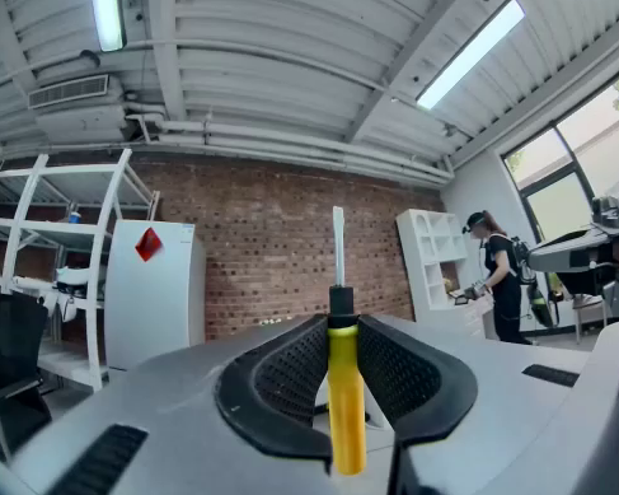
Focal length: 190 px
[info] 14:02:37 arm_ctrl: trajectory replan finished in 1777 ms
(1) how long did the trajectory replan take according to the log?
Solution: the replan took 1777 ms.
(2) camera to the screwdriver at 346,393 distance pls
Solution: About 0.10 meters
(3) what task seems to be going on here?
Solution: a gripper is holding up a screwdriver with a yellow handle.
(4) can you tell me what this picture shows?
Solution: a wide-angle view of a workshop-like room where a black gripper holds a yellow-handled screwdriver, with a brick wall, white shelves and a person standing off to the right.
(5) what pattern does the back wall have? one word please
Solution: brick
